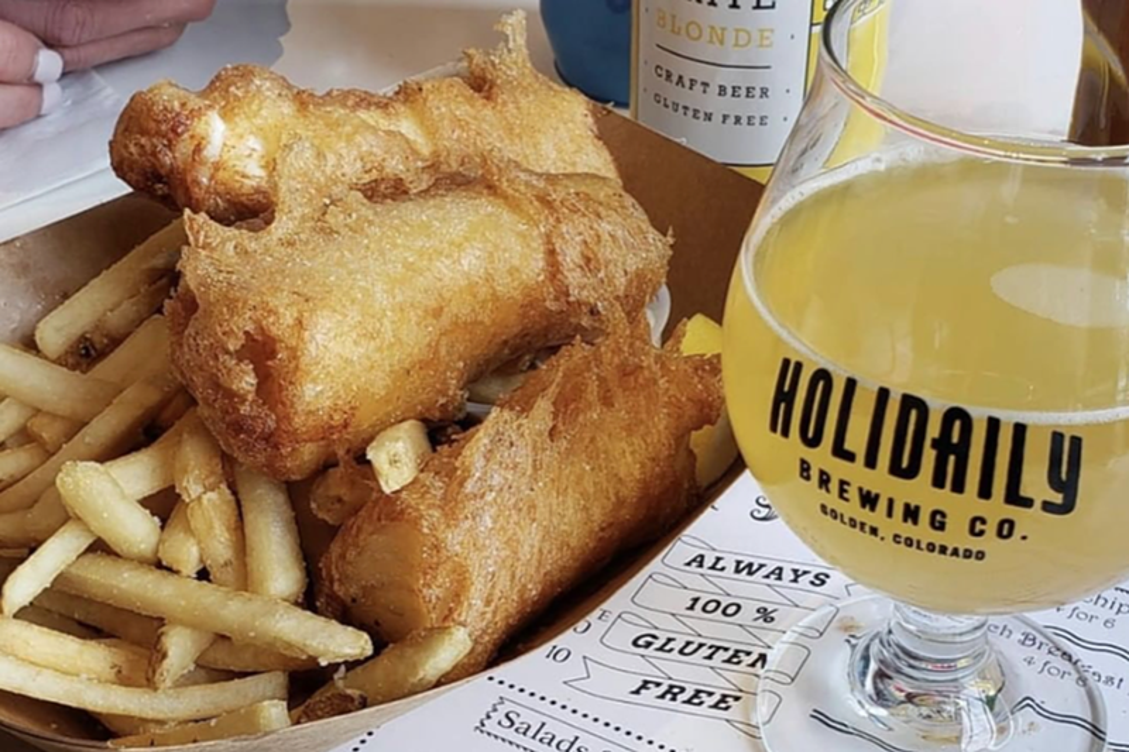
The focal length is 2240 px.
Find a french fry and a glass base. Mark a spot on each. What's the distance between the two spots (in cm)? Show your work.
French fry: at (213, 610), depth: about 44.6 cm
Glass base: at (922, 707), depth: about 46.9 cm
Offset across the image: about 14.7 cm
Depth offset = 46.9 - 44.6 = 2.3 cm
Straight-line distance = sqrt(offset across the image^2 + depth offset^2) = sqrt(14.7^2 + 2.3^2) = 14.9 cm
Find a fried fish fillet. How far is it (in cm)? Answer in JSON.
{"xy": [352, 131], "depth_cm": 51.9}
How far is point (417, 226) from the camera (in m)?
0.48
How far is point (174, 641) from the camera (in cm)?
44.6
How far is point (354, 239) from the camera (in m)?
0.47
